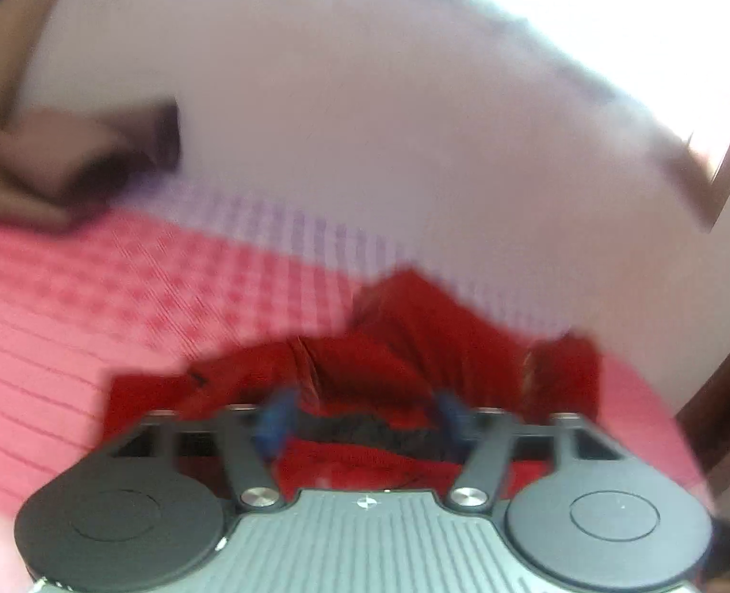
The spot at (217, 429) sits 0.08 meters from the camera.
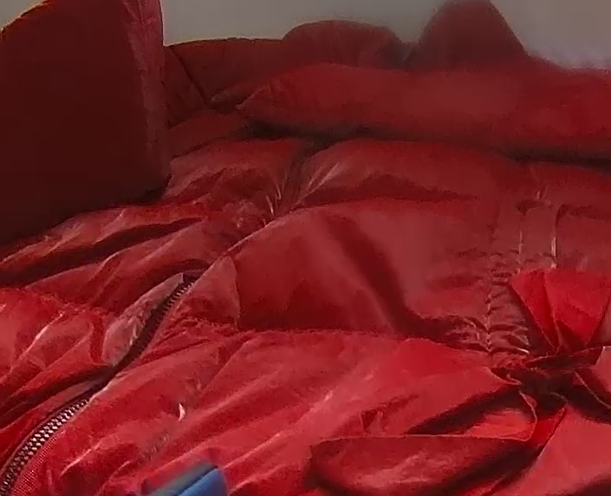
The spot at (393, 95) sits 0.46 meters from the camera.
